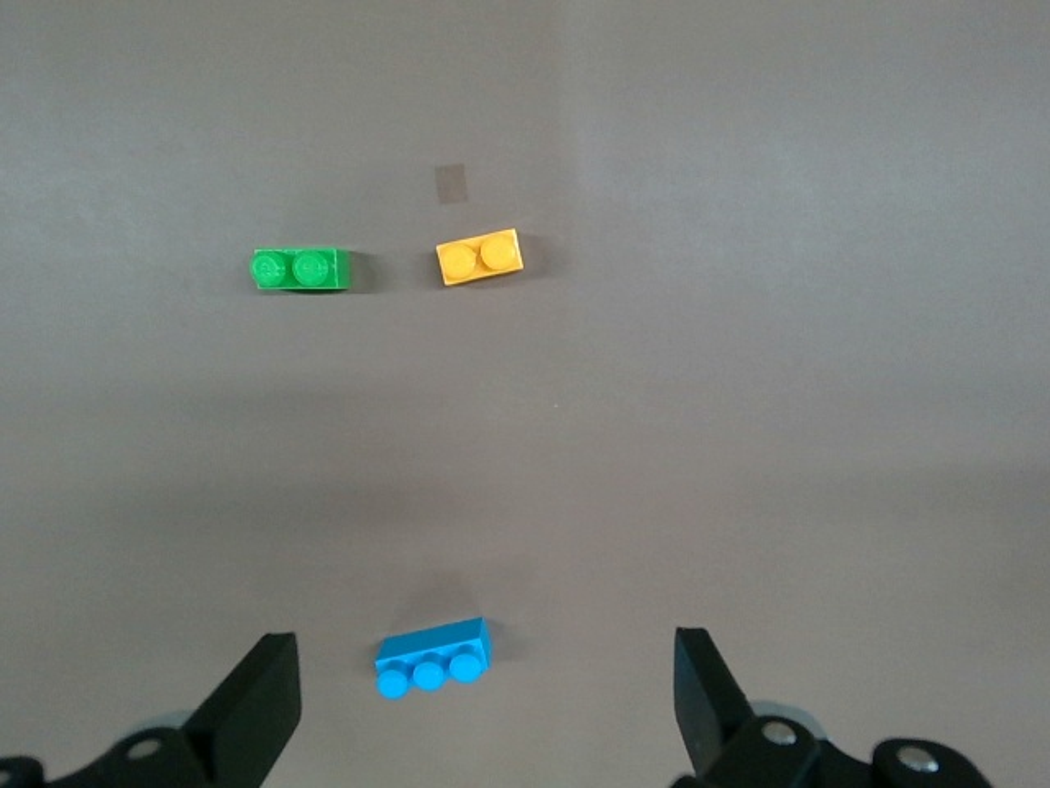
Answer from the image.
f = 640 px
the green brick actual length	7.4 cm
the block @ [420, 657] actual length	9.5 cm
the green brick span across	3.0 cm
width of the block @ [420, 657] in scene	5.2 cm
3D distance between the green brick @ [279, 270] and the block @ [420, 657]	33.7 cm
